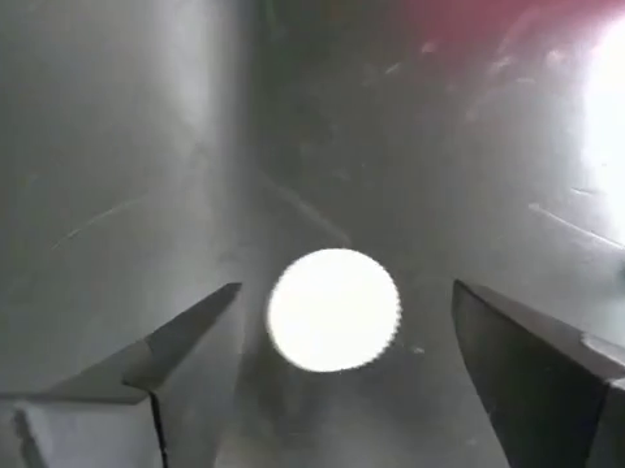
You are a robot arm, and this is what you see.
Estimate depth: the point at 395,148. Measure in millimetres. Close to 194 millimetres.
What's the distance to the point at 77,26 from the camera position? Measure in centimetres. The camera is 20 centimetres from the point at 77,26.
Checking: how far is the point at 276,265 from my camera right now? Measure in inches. That's 7 inches.
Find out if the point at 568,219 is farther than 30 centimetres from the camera Nope
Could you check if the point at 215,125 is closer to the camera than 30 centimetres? Yep
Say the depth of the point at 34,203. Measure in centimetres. It's 17 centimetres away.
